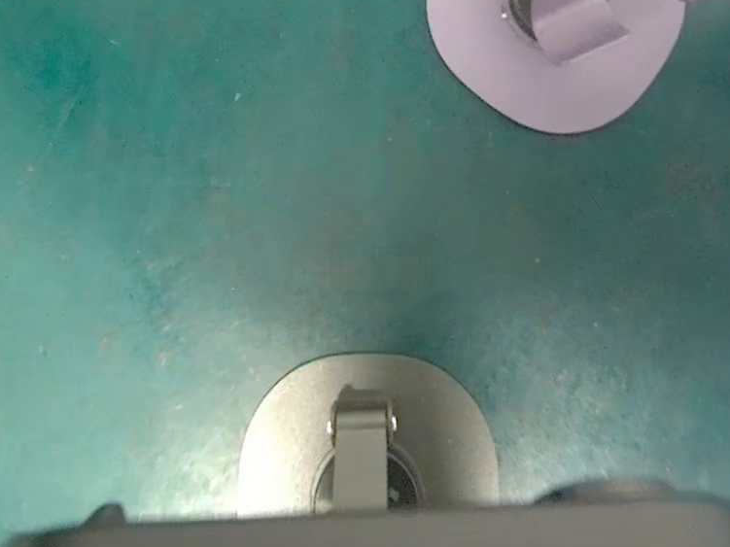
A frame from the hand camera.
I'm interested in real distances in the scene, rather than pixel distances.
From the spot at x=184, y=171, how far is the spot at x=82, y=304? The vector from the spot at x=184, y=171 to the spot at x=82, y=304 has a length of 5.3 centimetres.
Taking 10 centimetres as the threshold, is the spot at x=184, y=171 beyond it from the camera? Yes.
What's the camera's distance to the spot at x=455, y=196? The camera sees the spot at x=455, y=196 at a depth of 21.6 centimetres.
What is the depth value of the spot at x=475, y=284? Judging by eye, the spot at x=475, y=284 is 21.6 centimetres from the camera.
